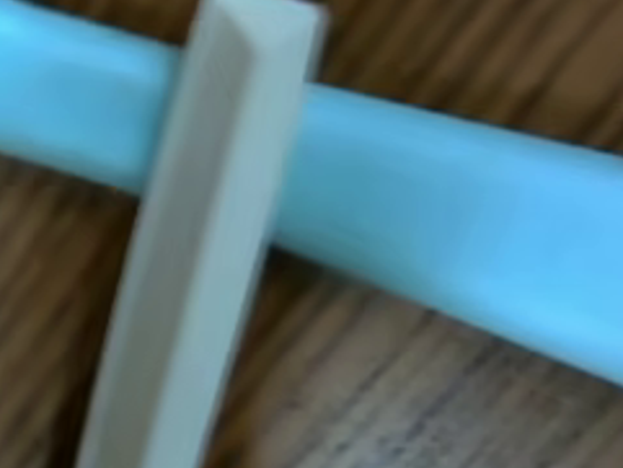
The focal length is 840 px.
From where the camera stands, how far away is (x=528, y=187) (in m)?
0.077

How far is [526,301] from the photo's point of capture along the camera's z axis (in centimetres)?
8.0

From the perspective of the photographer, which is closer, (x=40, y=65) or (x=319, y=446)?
(x=40, y=65)

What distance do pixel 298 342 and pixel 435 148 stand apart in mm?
23

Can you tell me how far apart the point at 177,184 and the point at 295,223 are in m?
0.011

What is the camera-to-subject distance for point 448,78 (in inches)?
3.07

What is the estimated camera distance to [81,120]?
0.221 feet

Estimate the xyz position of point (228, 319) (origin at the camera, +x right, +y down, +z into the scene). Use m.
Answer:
(-0.007, 0.007, 0.073)

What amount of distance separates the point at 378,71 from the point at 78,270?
0.104 feet

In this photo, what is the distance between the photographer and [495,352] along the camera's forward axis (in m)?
0.089

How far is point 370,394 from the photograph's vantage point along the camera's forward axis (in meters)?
0.088

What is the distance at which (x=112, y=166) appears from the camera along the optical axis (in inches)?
2.72

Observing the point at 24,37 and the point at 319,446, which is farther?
the point at 319,446

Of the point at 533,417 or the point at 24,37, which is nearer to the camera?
the point at 24,37

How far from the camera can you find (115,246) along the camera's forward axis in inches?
3.03

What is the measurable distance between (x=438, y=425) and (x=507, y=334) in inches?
0.55

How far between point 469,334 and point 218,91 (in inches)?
1.47

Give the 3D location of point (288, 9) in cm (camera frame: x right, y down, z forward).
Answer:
(-0.2, -1.7, 6.7)

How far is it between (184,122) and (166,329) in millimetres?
18

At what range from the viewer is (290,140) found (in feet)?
0.230

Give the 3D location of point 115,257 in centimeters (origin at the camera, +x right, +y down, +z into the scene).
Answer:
(-1.8, 0.2, 7.7)
